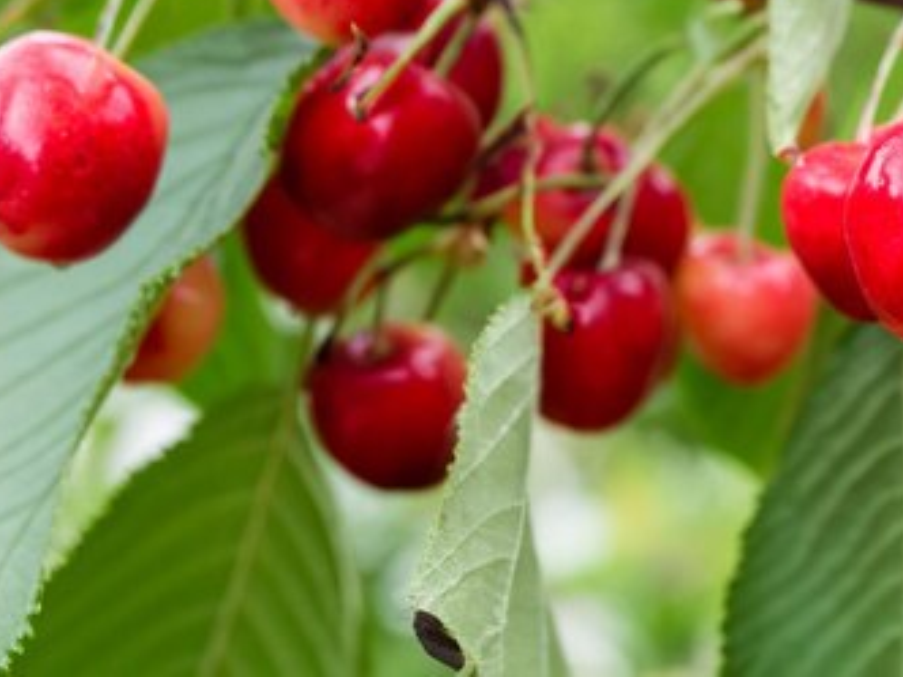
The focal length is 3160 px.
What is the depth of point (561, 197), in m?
0.374
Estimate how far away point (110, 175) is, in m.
0.307
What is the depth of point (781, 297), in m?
0.409
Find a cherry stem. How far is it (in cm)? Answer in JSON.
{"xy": [648, 148], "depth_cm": 35.2}
